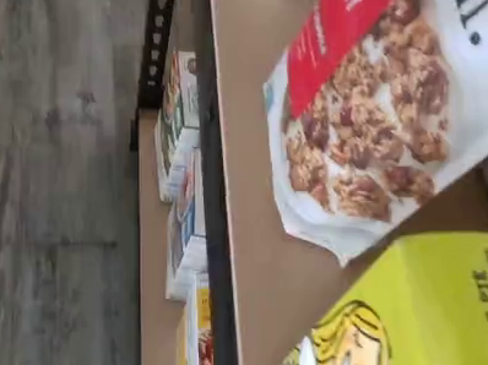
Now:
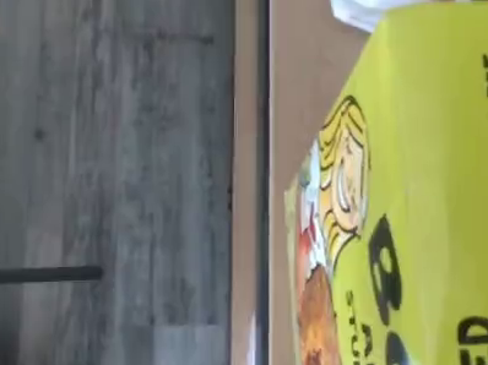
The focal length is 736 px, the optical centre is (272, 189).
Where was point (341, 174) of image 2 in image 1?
[347, 364]
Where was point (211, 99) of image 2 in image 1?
[115, 304]
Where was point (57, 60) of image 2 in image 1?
out of view
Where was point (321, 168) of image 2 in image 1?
[318, 361]
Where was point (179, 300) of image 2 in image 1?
out of view
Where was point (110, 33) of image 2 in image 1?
[13, 243]
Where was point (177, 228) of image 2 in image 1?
out of view
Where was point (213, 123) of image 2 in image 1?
[118, 327]
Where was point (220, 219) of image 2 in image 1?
out of view
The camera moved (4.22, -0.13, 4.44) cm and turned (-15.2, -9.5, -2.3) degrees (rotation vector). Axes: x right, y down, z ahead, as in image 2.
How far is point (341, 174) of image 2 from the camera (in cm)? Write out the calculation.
Match in image 1: (347, 364)
Lens distortion: small
Without the rotation = (347, 364) rotated by (15.2, 9.5, 2.3) degrees = (467, 173)
Disparity in x = 467 − 341 = 126 px
Pixels from centre = 467 − 272 = 195 px
Depth = (focal length × move right − pixels from centre × move ahead) ÷ disparity = (736 × 4.22 − 195 × 4.44) ÷ 126 = (3105.92 − 865.8) ÷ 126 = 2240.12 ÷ 126 = 17.8 cm
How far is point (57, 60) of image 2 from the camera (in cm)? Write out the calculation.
Match in image 1: out of view, so can't triangulate
Depth by eye ≈ 107.3 cm
